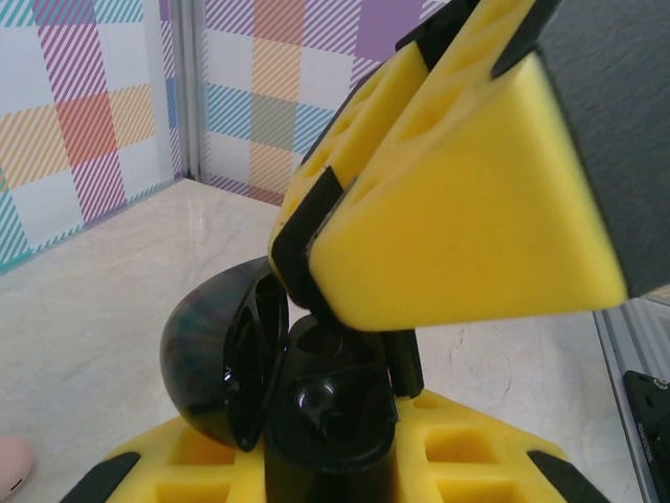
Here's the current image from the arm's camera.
The black case located at column 215, row 362 lies at roughly 5 centimetres from the camera.
The real-world distance between the spot at pixel column 206, row 166 and the black case located at column 215, row 362 is approximately 83 centimetres.
The distance from the camera to the spot at pixel column 206, row 166 is 83 centimetres.
From where the picture was taken, the spot at pixel column 215, row 307 is about 6 centimetres away.
Checking the spot at pixel column 228, row 195 against the spot at pixel column 557, row 339, the one with less depth is the spot at pixel column 557, row 339.
Given the spot at pixel column 165, row 310 and the spot at pixel column 181, row 33, the farther one from the lens is the spot at pixel column 181, row 33.
